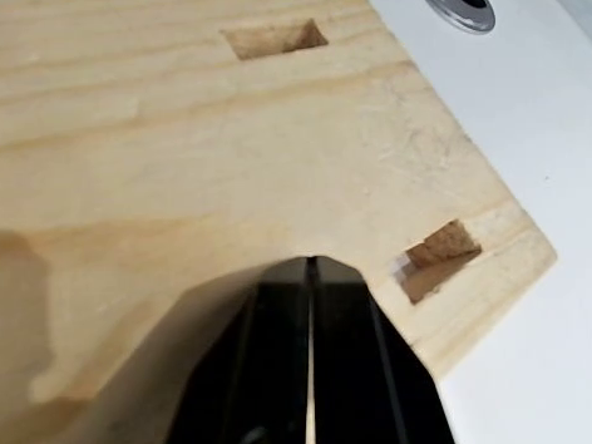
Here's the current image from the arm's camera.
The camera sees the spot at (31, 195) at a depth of 90 millimetres.
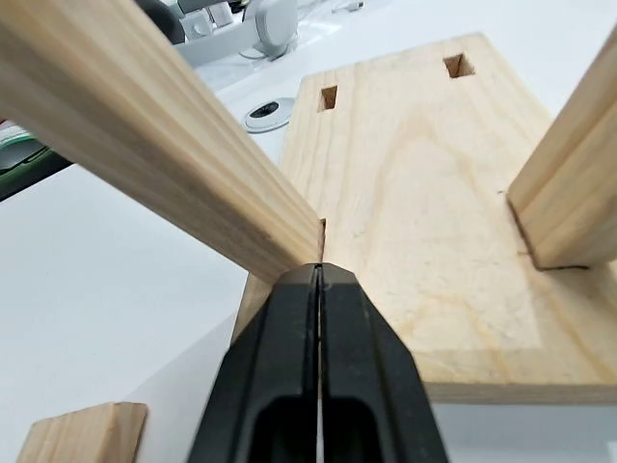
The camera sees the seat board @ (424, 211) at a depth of 113 millimetres.
